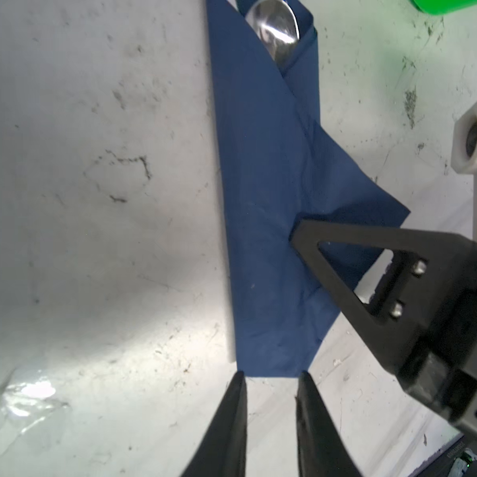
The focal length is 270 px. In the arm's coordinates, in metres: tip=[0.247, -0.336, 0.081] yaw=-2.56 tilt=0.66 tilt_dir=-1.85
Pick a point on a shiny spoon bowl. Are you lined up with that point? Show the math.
Shiny spoon bowl: at (274, 27)
Spot straight below the gripper: (214, 329)
Offset right in the image ~ 0.032 m
Offset up in the image ~ 0.154 m
Image right, in the arm's axes = (cos(yaw), sin(yaw)) = (cos(-2.56), sin(-2.56)) = (-0.836, -0.549)
Image up, in the arm's axes = (-sin(yaw), cos(yaw)) = (0.549, -0.836)
Move = offset right * image right + offset up * image up = 0.032 * (-0.836, -0.549) + 0.154 * (0.549, -0.836) = (0.058, -0.146) m
Goal = tip + move = (0.247, -0.336) + (0.058, -0.146) = (0.305, -0.482) m
Distance to move = sqrt(0.058**2 + (-0.146)**2) = 0.157 m
Lined up (within 0.02 m)? 0.157 >= 0.02, so no
